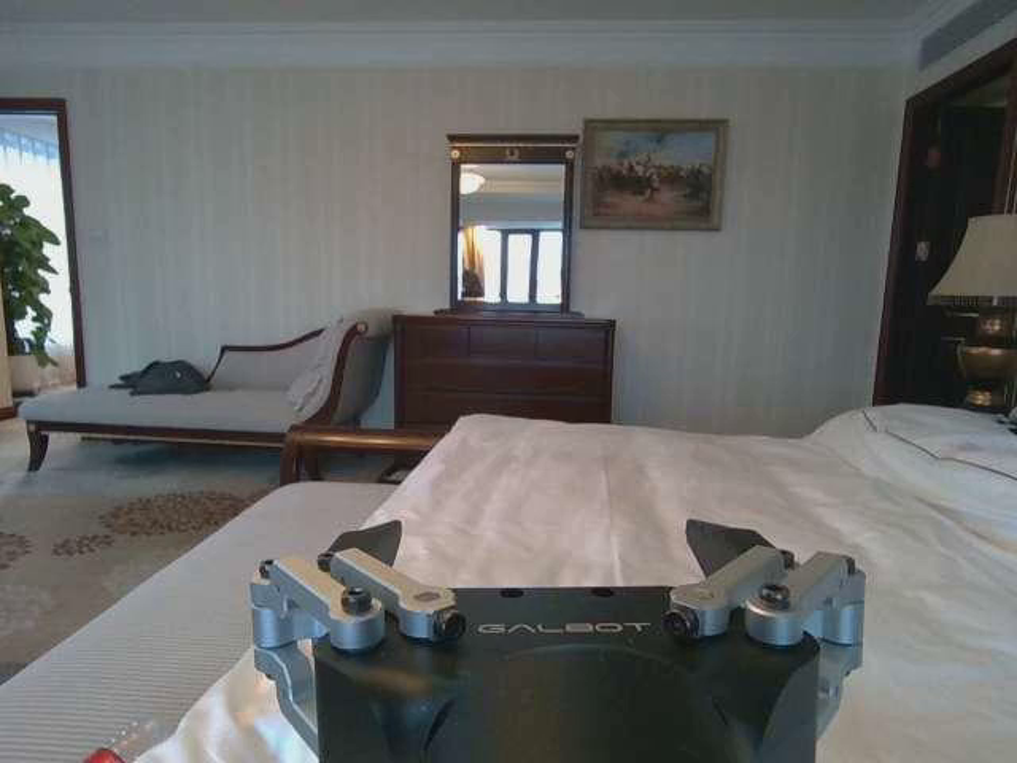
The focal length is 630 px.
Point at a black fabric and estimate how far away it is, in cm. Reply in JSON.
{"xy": [164, 377], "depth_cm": 354.7}
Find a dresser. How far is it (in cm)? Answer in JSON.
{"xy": [534, 366], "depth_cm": 327.0}
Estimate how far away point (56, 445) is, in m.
3.724
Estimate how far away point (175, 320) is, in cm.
381.7
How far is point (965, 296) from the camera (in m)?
2.262
